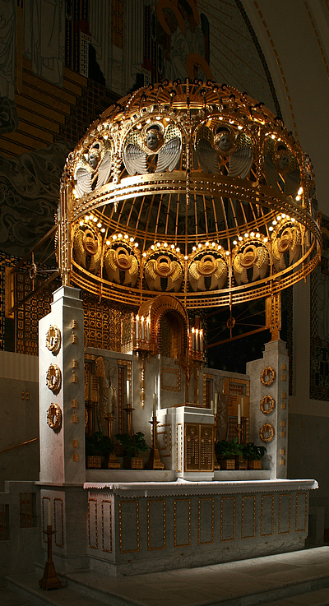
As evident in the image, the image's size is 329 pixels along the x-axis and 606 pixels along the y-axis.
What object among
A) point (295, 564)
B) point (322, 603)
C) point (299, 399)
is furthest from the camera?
point (299, 399)

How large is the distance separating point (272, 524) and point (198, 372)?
8.50 feet

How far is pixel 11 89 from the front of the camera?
33.2 feet

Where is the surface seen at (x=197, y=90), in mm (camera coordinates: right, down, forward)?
(433, -2758, 7912)

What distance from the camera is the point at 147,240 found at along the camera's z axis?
11676 mm

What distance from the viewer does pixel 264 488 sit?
8834mm

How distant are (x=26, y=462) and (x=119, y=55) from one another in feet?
26.1

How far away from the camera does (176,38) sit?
1330cm

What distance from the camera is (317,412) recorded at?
1445 centimetres

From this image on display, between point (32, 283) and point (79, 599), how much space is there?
482 centimetres

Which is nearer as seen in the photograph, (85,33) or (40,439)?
(40,439)

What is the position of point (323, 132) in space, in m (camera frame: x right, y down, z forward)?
(4.39, -4.70, 16.78)

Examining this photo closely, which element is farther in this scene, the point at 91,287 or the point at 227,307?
the point at 227,307

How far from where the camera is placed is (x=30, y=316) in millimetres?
9765

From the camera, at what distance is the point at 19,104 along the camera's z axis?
33.4ft

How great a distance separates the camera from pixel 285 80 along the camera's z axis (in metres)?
15.8

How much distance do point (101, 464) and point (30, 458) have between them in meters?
1.39

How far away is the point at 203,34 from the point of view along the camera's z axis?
14.0 metres

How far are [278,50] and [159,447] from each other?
1140 cm

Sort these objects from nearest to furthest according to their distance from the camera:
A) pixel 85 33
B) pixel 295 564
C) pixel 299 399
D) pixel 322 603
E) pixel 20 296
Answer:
pixel 322 603 → pixel 295 564 → pixel 20 296 → pixel 85 33 → pixel 299 399

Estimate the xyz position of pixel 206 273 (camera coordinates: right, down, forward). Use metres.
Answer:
(0.74, -0.53, 10.91)

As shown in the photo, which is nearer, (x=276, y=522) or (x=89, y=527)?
(x=89, y=527)

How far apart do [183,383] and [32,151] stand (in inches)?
181
